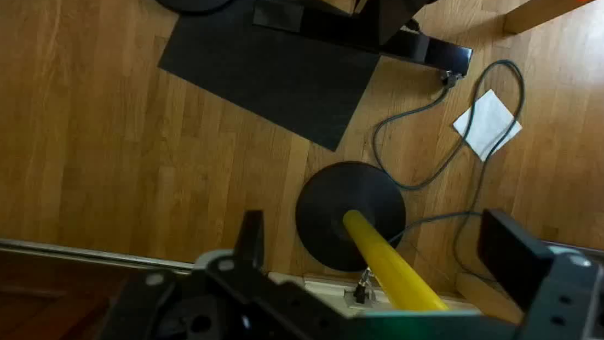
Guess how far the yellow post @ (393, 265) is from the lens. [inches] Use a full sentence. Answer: In this image, the depth of the yellow post @ (393, 265) is roughly 29.3 inches.
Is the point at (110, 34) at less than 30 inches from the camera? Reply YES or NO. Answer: NO
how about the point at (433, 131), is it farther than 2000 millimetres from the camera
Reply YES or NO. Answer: NO
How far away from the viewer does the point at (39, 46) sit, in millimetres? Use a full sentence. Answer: The point at (39, 46) sits 1133 millimetres from the camera.
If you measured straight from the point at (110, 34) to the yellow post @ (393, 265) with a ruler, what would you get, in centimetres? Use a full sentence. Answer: The distance from the point at (110, 34) to the yellow post @ (393, 265) is 98.1 centimetres.
